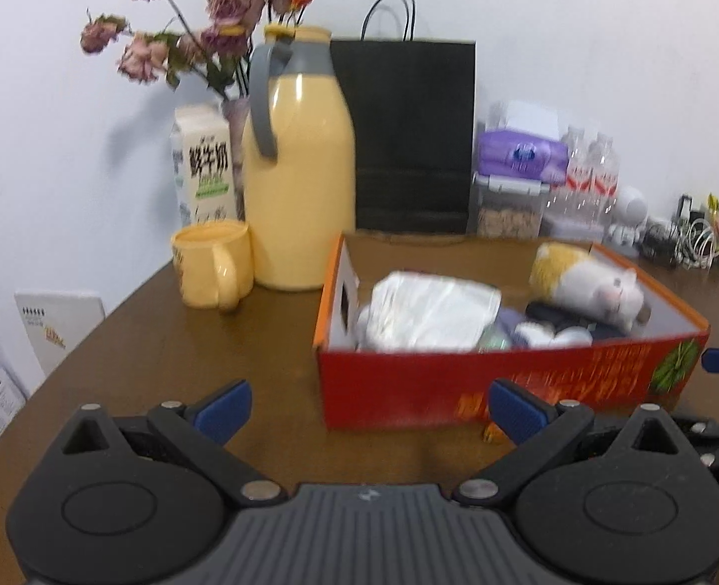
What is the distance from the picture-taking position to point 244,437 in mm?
233

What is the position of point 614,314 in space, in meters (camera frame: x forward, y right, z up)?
(0.259, 0.213, -0.019)

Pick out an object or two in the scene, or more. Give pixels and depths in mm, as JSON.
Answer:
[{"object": "yellow thermos jug", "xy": [299, 176], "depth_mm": 384}, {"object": "white plastic packet", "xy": [434, 316], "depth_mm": 249}, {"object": "plush hamster", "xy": [593, 281], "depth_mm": 271}]

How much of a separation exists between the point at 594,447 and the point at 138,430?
0.392 ft

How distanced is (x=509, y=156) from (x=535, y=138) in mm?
51

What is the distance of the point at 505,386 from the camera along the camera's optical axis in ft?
0.408

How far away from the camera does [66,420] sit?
22.4 cm

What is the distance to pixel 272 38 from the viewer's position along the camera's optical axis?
33.1cm

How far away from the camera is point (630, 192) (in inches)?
21.72

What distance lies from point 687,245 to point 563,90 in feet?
1.384

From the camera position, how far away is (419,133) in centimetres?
49.0

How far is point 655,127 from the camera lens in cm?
53.0

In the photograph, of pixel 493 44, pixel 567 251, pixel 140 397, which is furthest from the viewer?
pixel 493 44

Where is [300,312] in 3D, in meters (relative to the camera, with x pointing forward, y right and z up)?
(0.390, -0.062, -0.021)

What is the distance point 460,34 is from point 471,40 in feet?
0.070

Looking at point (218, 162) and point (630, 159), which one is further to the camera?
point (630, 159)

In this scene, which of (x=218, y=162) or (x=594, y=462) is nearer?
(x=594, y=462)

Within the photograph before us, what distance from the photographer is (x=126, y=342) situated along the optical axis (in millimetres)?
331
